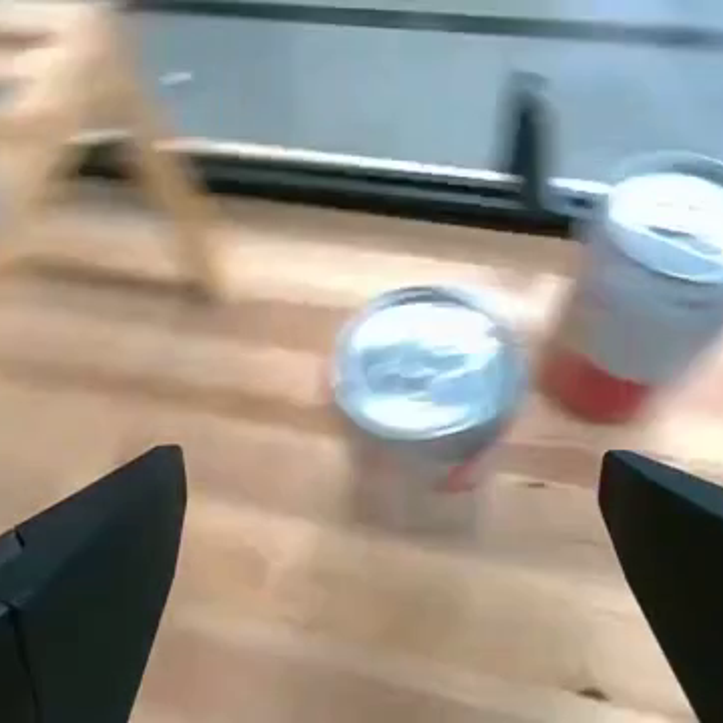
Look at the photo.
The fingertips will meet the red-and-white can located at x=673, y=282 after a gripper-frame move of 98 millimeters right, 5 millimeters up and 117 millimeters forward.
In this image, the silver can located at x=426, y=392 sits on the gripper's right.
Depth-wise, along the approach, the silver can located at x=426, y=392 lies in front of the fingers by 92 millimeters.
